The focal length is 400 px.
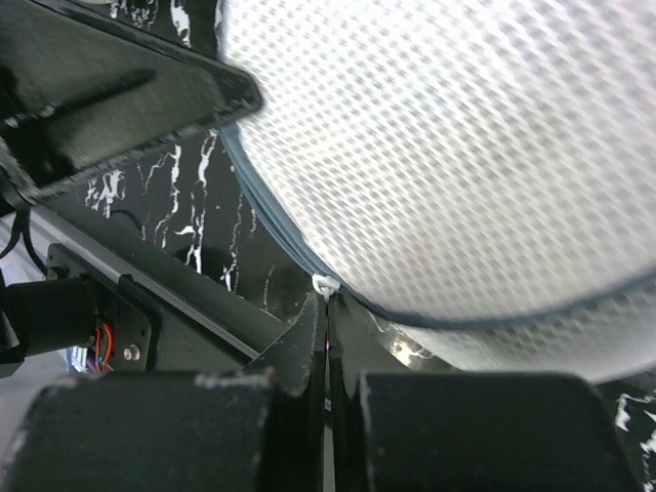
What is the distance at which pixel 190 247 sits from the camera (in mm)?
302

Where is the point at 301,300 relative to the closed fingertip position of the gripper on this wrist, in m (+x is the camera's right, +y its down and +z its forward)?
(-0.017, 0.011, 0.094)

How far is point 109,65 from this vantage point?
0.425ft

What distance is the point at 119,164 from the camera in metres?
0.138

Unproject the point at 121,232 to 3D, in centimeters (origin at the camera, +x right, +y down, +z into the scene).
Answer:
(-19.0, -1.6, 35.9)

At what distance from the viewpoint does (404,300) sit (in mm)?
125

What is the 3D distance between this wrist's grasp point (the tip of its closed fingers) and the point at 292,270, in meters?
0.100

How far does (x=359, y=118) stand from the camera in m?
0.120

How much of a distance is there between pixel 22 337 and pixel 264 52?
312 mm

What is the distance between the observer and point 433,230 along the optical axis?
0.114 meters

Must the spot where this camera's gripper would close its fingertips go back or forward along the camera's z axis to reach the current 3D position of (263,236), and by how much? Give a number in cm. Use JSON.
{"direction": "forward", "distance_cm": 10.9}

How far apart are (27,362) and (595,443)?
61.2cm

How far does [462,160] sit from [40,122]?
131 millimetres

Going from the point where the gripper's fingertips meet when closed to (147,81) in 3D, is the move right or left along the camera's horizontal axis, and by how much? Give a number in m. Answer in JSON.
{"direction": "left", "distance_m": 0.060}

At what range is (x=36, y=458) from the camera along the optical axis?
3.0 centimetres

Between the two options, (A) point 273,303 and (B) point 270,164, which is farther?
(A) point 273,303

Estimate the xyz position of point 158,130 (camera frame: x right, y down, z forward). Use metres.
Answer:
(-0.060, -0.041, 0.138)

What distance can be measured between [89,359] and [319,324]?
0.389 m

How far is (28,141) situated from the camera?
125 millimetres

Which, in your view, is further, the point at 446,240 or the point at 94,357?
the point at 94,357

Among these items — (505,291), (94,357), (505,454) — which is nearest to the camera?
(505,454)

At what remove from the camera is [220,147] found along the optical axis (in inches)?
10.92

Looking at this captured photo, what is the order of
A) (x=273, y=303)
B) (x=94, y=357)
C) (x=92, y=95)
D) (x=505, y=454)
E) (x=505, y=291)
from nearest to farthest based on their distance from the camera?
(x=505, y=454), (x=505, y=291), (x=92, y=95), (x=273, y=303), (x=94, y=357)

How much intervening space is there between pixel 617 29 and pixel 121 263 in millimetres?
382

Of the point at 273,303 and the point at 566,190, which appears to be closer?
the point at 566,190

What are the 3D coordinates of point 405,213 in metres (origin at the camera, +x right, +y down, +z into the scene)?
(0.021, -0.011, 0.117)

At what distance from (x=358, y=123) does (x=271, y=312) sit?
16.5 centimetres
